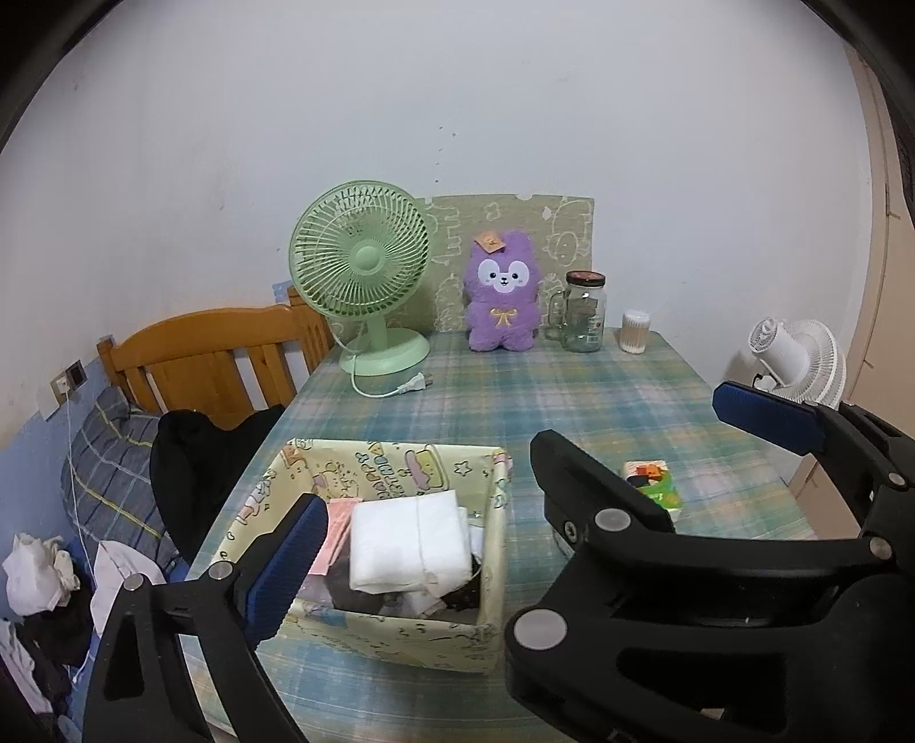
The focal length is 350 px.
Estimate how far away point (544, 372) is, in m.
0.564
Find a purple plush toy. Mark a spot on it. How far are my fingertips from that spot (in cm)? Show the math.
Where the fingertips would meet: at (460, 491), depth ≈ 13.1 cm
Purple plush toy: at (500, 279), depth ≈ 58.8 cm
Ahead = object depth - fingertip depth = 58.8 - 13.1 = 45.7 cm
Right of the fingertips ≈ 6.9 cm
Down from the fingertips ≈ -24.5 cm
Distance = sqrt(ahead^2 + right^2 + down^2) = sqrt(45.7^2 + 6.9^2 + (-24.5)^2) = 52.3 cm
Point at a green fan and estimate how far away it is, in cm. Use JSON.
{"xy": [360, 243], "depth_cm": 44.0}
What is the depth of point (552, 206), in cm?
58.4
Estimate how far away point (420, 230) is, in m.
0.475
